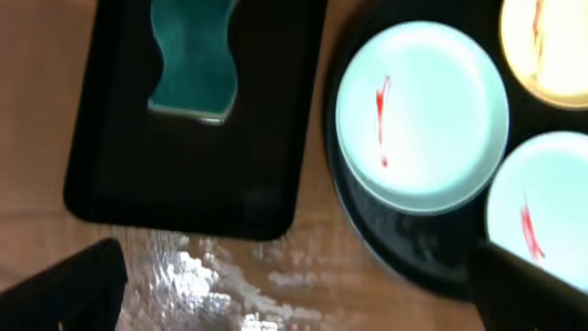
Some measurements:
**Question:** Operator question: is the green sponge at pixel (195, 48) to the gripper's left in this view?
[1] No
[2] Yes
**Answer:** [2]

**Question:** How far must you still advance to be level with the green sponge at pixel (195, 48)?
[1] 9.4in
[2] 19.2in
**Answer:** [1]

